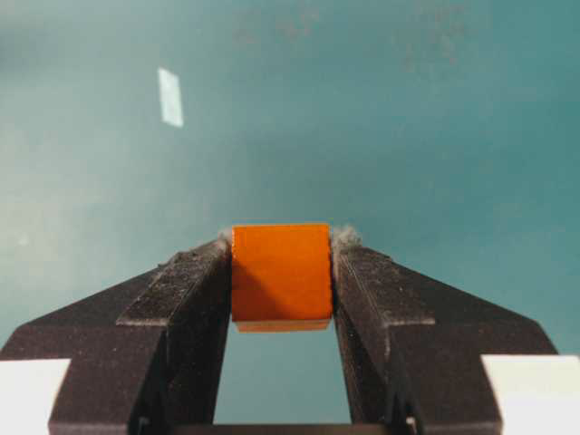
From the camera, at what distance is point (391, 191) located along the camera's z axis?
1.074ft

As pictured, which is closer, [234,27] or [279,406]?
[279,406]

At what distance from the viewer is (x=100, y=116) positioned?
0.360m

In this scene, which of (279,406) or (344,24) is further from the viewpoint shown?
(344,24)

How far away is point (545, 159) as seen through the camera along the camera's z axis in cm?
32.5

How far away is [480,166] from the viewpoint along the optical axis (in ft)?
1.075

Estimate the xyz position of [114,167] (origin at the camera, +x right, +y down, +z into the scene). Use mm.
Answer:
(-101, -34, 348)

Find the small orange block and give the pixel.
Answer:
(282, 273)

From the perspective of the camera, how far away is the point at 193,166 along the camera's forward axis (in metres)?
0.343

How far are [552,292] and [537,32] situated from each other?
0.522 ft

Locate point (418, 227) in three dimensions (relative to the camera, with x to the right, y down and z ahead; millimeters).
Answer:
(71, 1, 319)

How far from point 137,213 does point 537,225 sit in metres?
0.221

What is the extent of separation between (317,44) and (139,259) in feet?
0.555

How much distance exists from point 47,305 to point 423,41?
26.8cm

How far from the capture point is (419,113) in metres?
0.341

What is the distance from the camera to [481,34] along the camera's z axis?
1.172ft

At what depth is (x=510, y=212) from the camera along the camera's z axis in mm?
318
